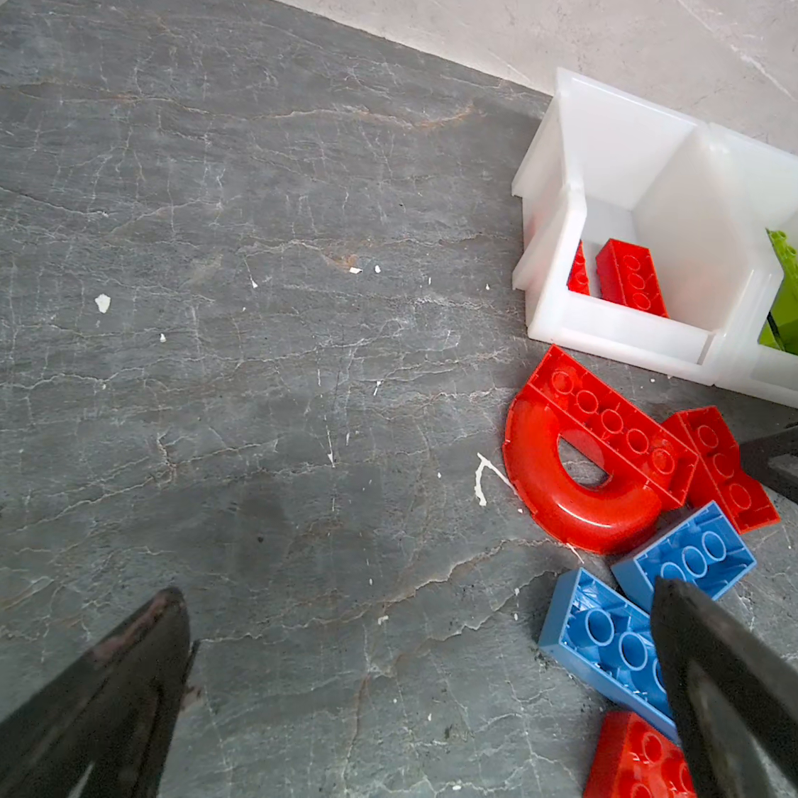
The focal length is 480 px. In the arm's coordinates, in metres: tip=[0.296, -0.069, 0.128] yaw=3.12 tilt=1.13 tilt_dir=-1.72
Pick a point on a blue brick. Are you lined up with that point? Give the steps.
Blue brick: at (596, 630)
Going straight down, the gripper lands at: (347, 679)
Gap right in the image ≈ 0.102 m
Gap up in the image ≈ 0.015 m
Image right, in the arm's axes = (cos(yaw), sin(yaw)) = (cos(3.12), sin(3.12)) = (-1.000, 0.022)
Image up, in the arm's axes = (-sin(yaw), cos(yaw)) = (-0.022, -1.000)
Move = gap right × image right + gap up × image up = 0.102 × (-1.000, 0.022) + 0.015 × (-0.022, -1.000) = (-0.102, -0.013) m
New position = tip + move = (0.296, -0.069) + (-0.102, -0.013) = (0.194, -0.082) m
Length of the move = √((-0.102)² + (-0.013)²) = 0.103 m
Lined up (within 0.02 m)? 0.103 ≥ 0.02, so no
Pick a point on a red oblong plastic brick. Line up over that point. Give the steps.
Red oblong plastic brick: at (567, 406)
Going straight down, the gripper lands at: (347, 679)
Gap right in the image ≈ 0.106 m
Gap up in the image ≈ 0.115 m
Image right, in the arm's axes = (cos(yaw), sin(yaw)) = (cos(3.12), sin(3.12)) = (-1.000, 0.022)
Image up, in the arm's axes = (-sin(yaw), cos(yaw)) = (-0.022, -1.000)
Move = gap right × image right + gap up × image up = 0.106 × (-1.000, 0.022) + 0.115 × (-0.022, -1.000) = (-0.109, -0.113) m
New position = tip + move = (0.296, -0.069) + (-0.109, -0.113) = (0.187, -0.182) m
Length of the move = √((-0.109)² + (-0.113)²) = 0.157 m
Lined up to begin with (within 0.02 m)? 0.157 ≥ 0.02, so no
